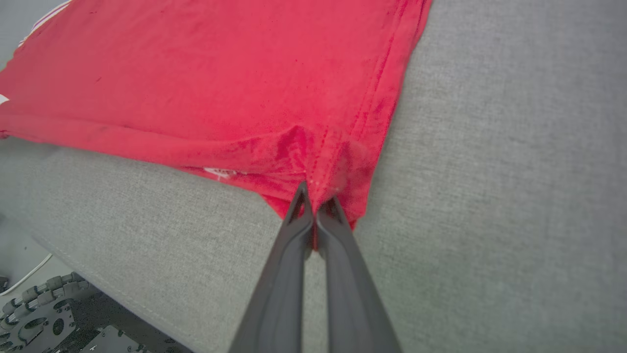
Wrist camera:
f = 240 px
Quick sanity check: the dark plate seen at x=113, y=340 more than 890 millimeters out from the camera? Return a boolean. False
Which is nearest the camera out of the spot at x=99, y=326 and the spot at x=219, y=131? The spot at x=219, y=131, by the look of it.
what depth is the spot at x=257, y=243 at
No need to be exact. Depth: 142 millimeters.
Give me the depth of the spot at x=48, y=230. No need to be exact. Somewhere near 193 millimeters.
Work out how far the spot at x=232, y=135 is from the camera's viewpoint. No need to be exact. 160 millimeters.
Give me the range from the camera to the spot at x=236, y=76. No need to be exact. 175 millimeters from the camera.
